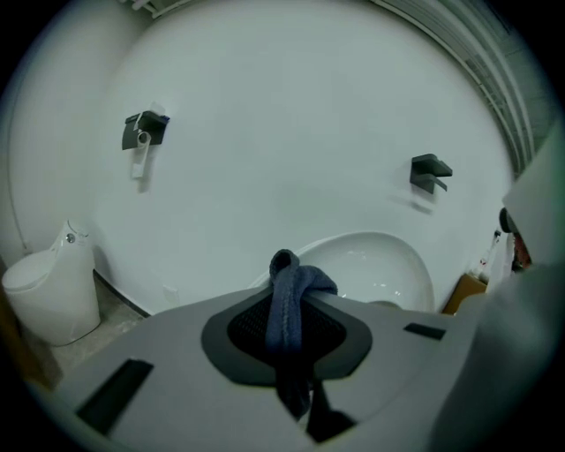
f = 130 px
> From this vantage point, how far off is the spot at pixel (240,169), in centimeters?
Approx. 37.9 cm.
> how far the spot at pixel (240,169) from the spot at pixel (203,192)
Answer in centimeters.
Approx. 14.6 cm.
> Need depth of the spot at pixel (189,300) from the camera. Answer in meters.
Approx. 0.465 m.
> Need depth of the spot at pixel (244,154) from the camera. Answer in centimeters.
Approx. 37.2 cm.
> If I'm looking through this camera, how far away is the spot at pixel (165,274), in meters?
Approx. 0.449 m.
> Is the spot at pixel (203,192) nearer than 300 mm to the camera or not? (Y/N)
N.
